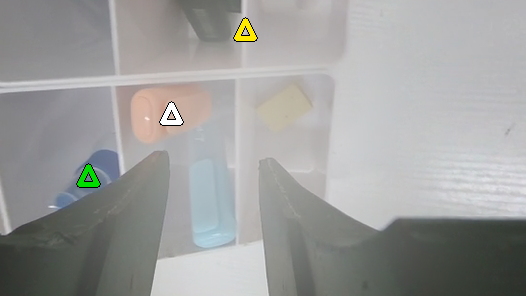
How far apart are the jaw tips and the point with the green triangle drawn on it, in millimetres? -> 65
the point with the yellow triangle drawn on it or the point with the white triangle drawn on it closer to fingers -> point with the white triangle drawn on it
